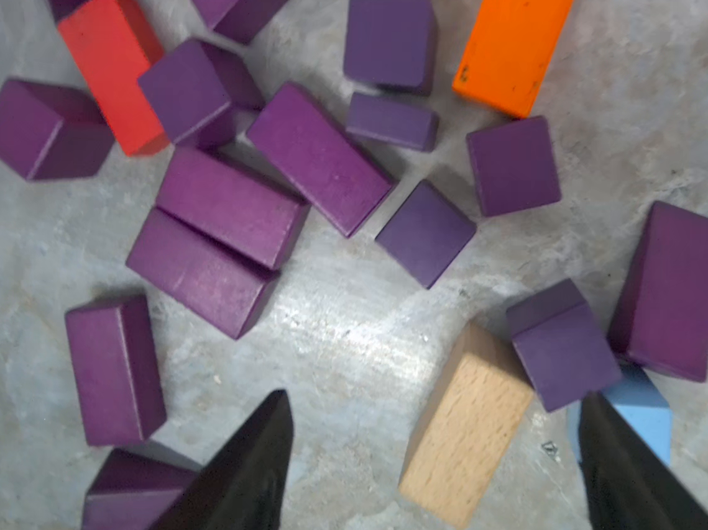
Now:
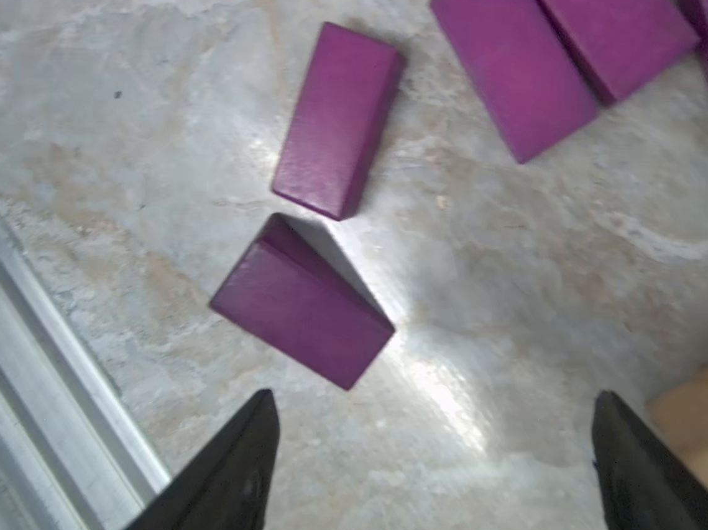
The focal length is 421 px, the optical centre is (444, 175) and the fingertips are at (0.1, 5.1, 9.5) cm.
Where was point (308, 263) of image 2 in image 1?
[142, 479]
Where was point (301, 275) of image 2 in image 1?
[137, 493]
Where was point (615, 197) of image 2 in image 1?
[322, 315]
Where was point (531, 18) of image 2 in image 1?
[194, 243]
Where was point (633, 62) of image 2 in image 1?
[270, 241]
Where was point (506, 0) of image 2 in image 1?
[172, 239]
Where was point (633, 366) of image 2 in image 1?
[389, 420]
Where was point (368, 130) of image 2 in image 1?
[132, 367]
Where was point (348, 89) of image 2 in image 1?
[102, 350]
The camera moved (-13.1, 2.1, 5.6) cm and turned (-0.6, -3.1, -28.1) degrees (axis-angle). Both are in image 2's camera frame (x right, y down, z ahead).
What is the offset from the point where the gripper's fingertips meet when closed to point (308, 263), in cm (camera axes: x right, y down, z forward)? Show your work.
Match in image 1: (142, 479)
Lens distortion: small
Corrected for the turn = (142, 479) rotated by (0.6, 3.1, 28.1) degrees = (77, 296)
Parallax in x = 77 − 308 = -231 px
Pixels from centre = 77 − 444 = -367 px
Depth = (focal length × move right − pixels from centre × move ahead) ÷ parallax = (421 × (-13.1) − (-367) × 5.6) ÷ (-231) = (-5515.1 − (-2055.2)) ÷ (-231) = -3459.9 ÷ (-231) = 15.0 cm
Right of the camera ≈ -4.8 cm
Down from the camera ≈ 2.9 cm
Offset = (right, down, depth) − fingertips = (-4.8, 2.9, 15.0) − (0.1, 5.1, 9.5) = (-4.9, -2.2, 5.5) cm
Is that point where the fingertips would close? no
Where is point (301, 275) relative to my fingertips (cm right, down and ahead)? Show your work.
Match in image 1: (137, 493)
Lens distortion: small
Corrected for the turn = (137, 493) rotated by (0.6, 3.1, 28.1) degrees = (67, 305)
Parallax in x = 67 − 301 = -234 px
Pixels from centre = 67 − 444 = -377 px
Depth = (focal length × move right − pixels from centre × move ahead) ÷ parallax = (421 × (-13.1) − (-377) × 5.6) ÷ (-234) = (-5515.1 − (-2111.2)) ÷ (-234) = -3403.9 ÷ (-234) = 14.5 cm
Right of the camera ≈ -4.9 cm
Down from the camera ≈ 3.2 cm
Offset = (right, down, depth) − fingertips = (-4.9, 3.2, 14.5) − (0.1, 5.1, 9.5) = (-5.0, -1.9, 5.0) cm
Is that point where the fingertips would close? no
